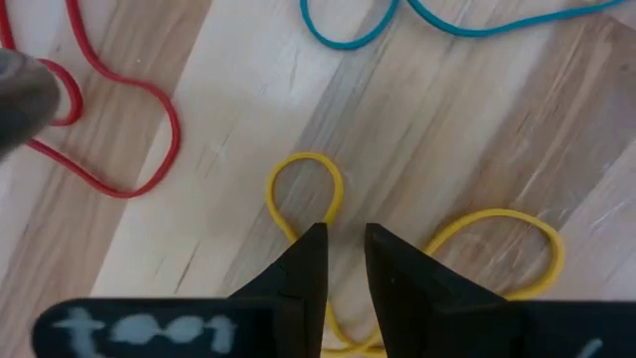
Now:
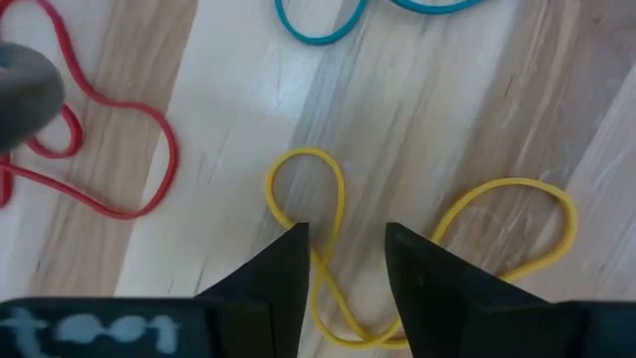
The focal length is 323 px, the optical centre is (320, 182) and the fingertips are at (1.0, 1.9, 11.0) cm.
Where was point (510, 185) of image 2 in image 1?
[507, 217]
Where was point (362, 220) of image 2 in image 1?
[356, 231]
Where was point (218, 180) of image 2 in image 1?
[218, 171]
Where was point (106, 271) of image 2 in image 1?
[93, 247]
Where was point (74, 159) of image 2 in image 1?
[71, 129]
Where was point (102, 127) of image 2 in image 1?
[104, 100]
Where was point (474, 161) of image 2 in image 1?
[477, 189]
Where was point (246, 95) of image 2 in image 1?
[257, 91]
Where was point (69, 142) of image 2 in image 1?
[68, 111]
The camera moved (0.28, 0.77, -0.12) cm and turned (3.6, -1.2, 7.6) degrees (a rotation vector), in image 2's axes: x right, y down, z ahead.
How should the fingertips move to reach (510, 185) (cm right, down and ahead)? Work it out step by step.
Match in image 1: (507, 217)
Lens distortion: small
Corrected for the turn = (507, 217) rotated by (-3.6, 1.2, -7.6) degrees = (522, 212)
Shift in y = 212 − 185 = 27 px
Pixels from centre = 212 − 182 = 30 px
Depth = (focal length × move down − pixels from centre × move ahead) ÷ shift = (323 × 0.77 − 30 × (-0.12)) ÷ 27 = (248.71 − (-3.6)) ÷ 27 = 252.31 ÷ 27 = 9.3 cm
Right of the camera = (x − centre x) × depth ÷ focal length = (510 − 320) × 9.3 ÷ 323 = 5.5 cm
Down from the camera = (y − centre y) × depth ÷ focal length = (185 − 182) × 9.3 ÷ 323 = 0.1 cm
From the fingertips = (right, down, depth) − fingertips = (5.5, 0.1, 9.3) − (1.0, 1.9, 11.0) = (4.5, -1.8, -1.7) cm
Is that point where the fingertips would close? no
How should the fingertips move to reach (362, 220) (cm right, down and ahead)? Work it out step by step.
Match in image 1: (356, 231)
Lens distortion: small
Corrected for the turn = (356, 231) rotated by (-3.6, 1.2, -7.6) degrees = (371, 246)
Shift in y = 246 − 220 = 26 px
Pixels from centre = 246 − 182 = 64 px
Depth = (focal length × move down − pixels from centre × move ahead) ÷ shift = (323 × 0.77 − 64 × (-0.12)) ÷ 26 = (248.71 − (-7.68)) ÷ 26 = 256.39 ÷ 26 = 9.9 cm
Right of the camera = (x − centre x) × depth ÷ focal length = (362 − 320) × 9.9 ÷ 323 = 1.3 cm
Down from the camera = (y − centre y) × depth ÷ focal length = (220 − 182) × 9.9 ÷ 323 = 1.2 cm
From the fingertips = (right, down, depth) − fingertips = (1.3, 1.2, 9.9) − (1.0, 1.9, 11.0) = (0.3, -0.7, -1.1) cm
Is that point where the fingertips would close? maybe
